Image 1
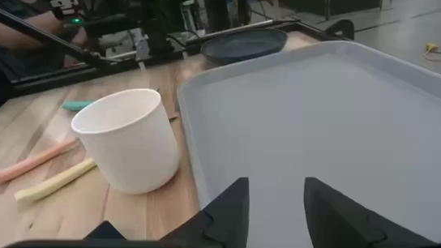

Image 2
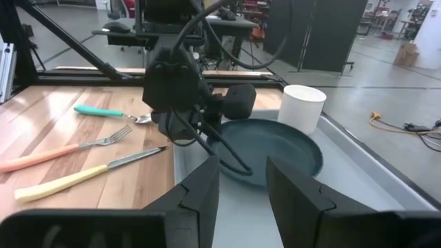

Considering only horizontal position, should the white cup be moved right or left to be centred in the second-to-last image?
right
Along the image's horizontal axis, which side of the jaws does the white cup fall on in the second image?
right
